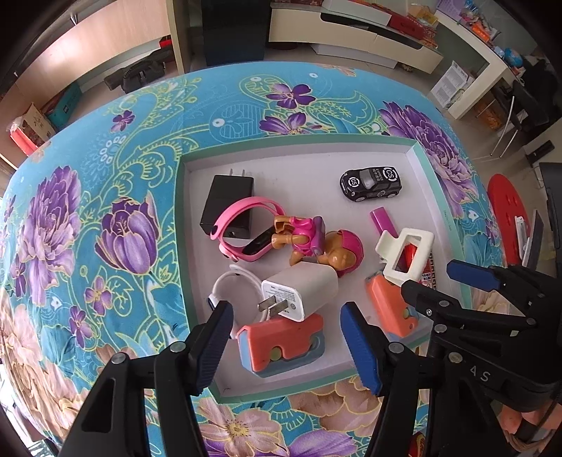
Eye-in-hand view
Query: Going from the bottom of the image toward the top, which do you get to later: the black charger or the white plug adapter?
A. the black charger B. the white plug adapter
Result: A
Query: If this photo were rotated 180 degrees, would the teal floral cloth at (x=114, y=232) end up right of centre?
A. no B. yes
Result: B
